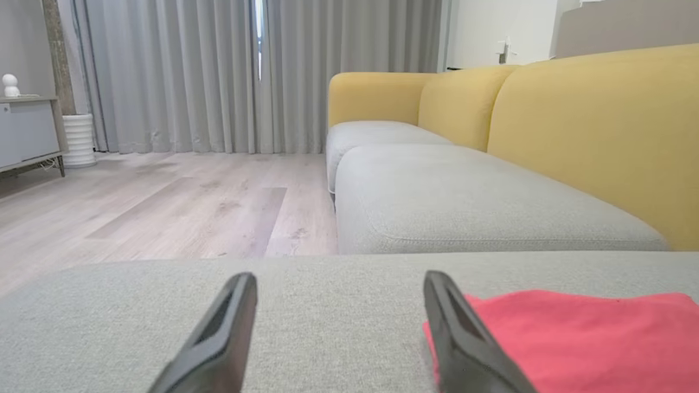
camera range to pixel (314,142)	382 centimeters.
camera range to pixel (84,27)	349 centimeters.
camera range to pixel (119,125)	368 centimeters.
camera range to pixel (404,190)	90 centimeters.
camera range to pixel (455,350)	8 centimeters.
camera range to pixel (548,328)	26 centimeters.
